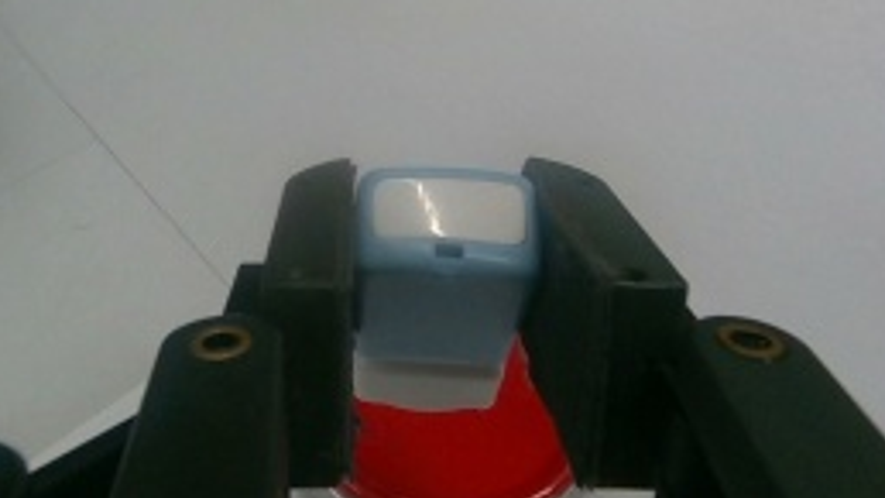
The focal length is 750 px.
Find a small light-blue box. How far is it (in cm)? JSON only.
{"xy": [447, 221], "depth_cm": 9.1}
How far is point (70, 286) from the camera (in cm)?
22.2
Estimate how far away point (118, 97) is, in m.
0.278
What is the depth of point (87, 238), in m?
0.234
